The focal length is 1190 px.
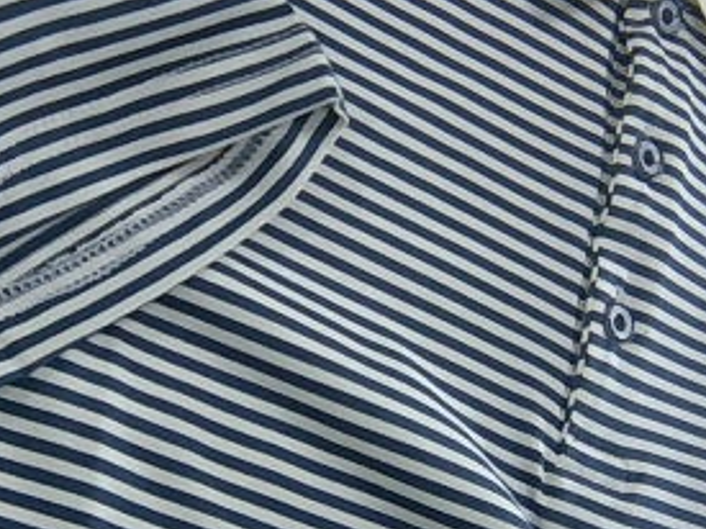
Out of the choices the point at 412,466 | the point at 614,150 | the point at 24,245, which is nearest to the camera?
the point at 24,245

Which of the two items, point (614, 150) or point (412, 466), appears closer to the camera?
point (412, 466)

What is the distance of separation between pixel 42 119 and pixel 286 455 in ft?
0.31

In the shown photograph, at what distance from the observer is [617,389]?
33.8 centimetres

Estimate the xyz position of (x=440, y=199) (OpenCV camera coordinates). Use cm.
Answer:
(2.2, -1.7, 32.4)

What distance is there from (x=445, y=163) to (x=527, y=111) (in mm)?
35

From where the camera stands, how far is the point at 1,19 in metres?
0.26

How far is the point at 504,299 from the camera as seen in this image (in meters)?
0.33

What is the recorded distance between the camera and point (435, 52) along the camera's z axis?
1.104ft

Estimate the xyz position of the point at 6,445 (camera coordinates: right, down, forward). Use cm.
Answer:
(-7.3, 3.8, 24.6)

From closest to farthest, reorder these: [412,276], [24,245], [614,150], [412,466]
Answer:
[24,245] < [412,466] < [412,276] < [614,150]

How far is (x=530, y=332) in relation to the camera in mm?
330

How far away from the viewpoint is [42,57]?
0.855 feet

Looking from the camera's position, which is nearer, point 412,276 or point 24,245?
point 24,245

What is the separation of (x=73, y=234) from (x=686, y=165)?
0.19 meters

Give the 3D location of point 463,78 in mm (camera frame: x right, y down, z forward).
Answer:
(29, -50, 340)

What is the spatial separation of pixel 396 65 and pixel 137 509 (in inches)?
5.54

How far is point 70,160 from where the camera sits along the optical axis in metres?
0.27

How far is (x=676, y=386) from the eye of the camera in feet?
1.16

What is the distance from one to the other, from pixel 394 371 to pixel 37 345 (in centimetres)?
9.0

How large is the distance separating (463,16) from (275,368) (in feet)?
0.40

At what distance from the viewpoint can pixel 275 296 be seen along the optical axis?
28.5cm

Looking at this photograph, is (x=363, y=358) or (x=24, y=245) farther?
(x=363, y=358)
